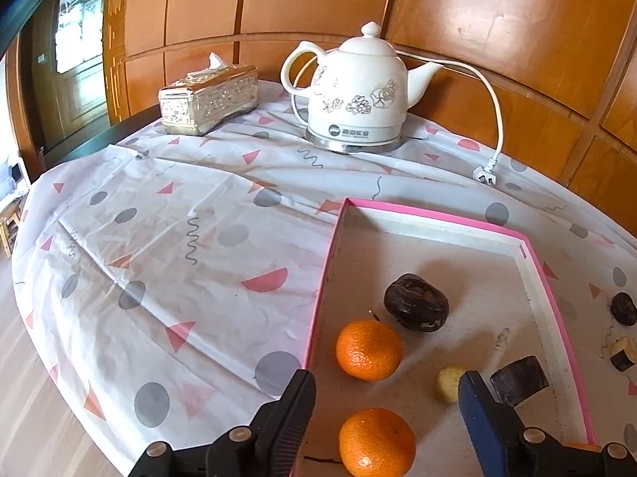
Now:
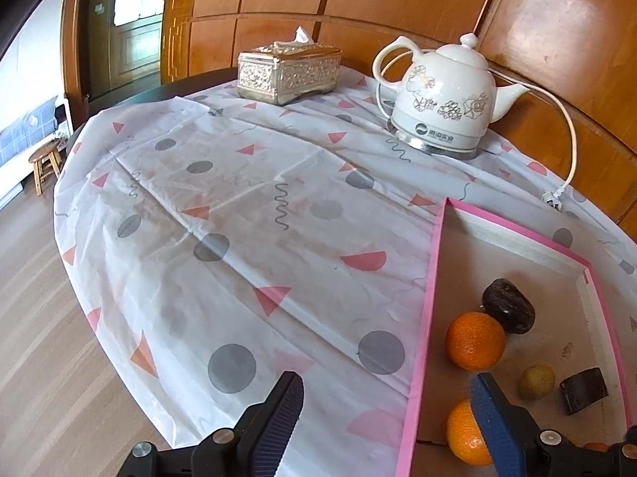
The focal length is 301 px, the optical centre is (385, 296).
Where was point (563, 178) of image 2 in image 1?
[495, 150]
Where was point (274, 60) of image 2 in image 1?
[188, 92]
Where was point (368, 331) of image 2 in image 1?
[264, 353]
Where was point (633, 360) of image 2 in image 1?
[596, 331]
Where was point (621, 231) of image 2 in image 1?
[571, 194]
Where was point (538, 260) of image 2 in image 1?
[465, 243]
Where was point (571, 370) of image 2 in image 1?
[503, 361]
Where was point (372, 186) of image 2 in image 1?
[280, 201]
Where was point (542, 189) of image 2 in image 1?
[475, 165]
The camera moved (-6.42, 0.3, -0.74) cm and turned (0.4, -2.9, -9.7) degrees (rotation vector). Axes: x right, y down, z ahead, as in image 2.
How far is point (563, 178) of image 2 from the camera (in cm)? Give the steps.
Match in image 1: (495, 150)
Lens distortion: too large to triangulate
Depth by eye ≈ 44.9 cm
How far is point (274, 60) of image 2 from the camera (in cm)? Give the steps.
Match in image 1: (188, 92)
Lens distortion: too large to triangulate
Depth by eye ≈ 34.0 cm
